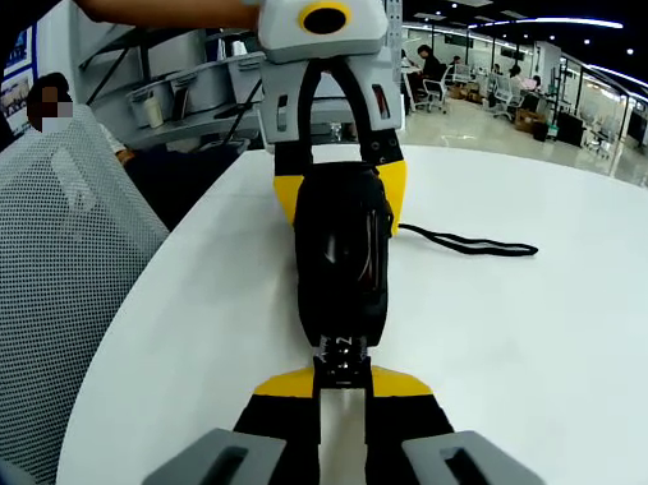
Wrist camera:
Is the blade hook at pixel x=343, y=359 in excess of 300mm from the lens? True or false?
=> False
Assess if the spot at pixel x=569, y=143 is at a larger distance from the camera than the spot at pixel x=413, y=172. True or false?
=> True
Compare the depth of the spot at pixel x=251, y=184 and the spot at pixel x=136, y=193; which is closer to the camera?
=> The spot at pixel x=136, y=193
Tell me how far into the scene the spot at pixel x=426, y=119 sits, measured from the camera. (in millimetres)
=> 3497mm
